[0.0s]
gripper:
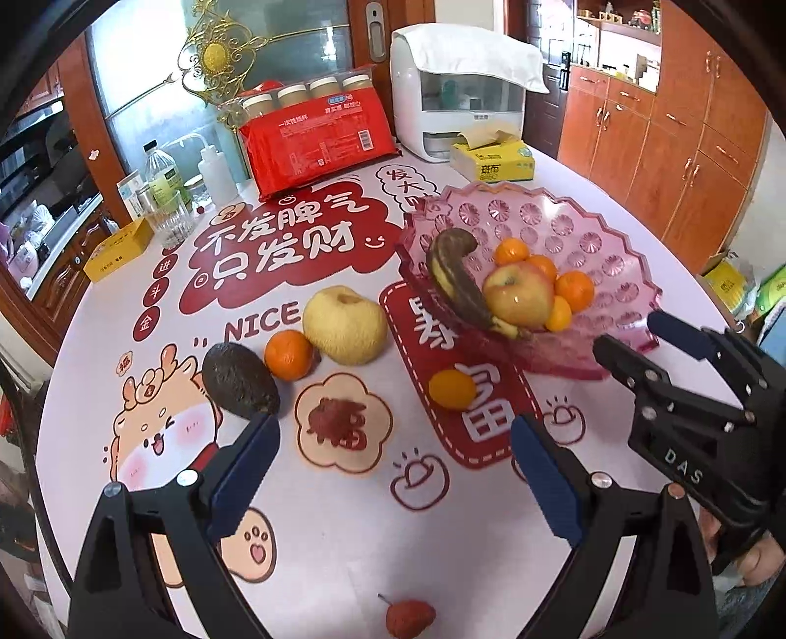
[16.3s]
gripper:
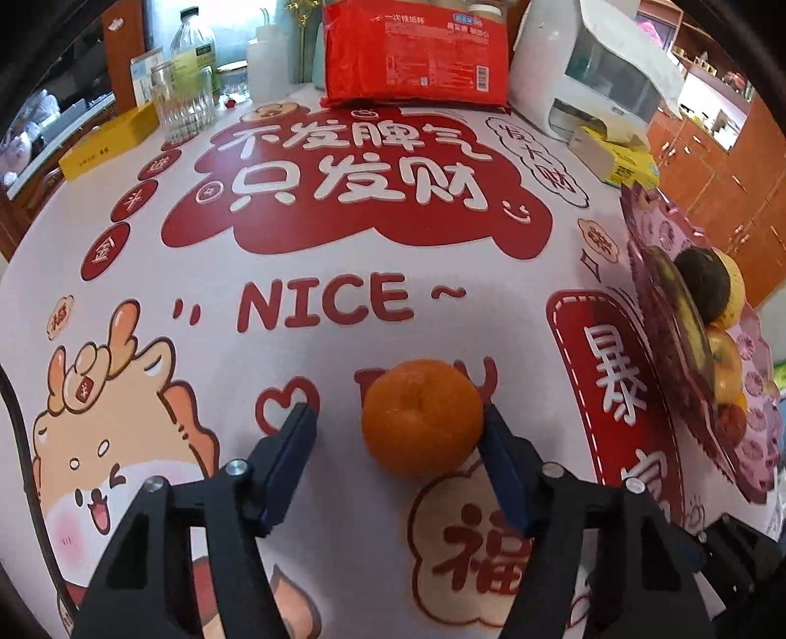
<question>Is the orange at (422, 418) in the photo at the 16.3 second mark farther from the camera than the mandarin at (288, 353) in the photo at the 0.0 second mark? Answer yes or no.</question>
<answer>No</answer>
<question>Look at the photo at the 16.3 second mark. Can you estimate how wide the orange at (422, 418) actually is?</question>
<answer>43 mm</answer>
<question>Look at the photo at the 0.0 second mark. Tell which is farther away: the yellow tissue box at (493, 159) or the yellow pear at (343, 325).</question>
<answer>The yellow tissue box</answer>
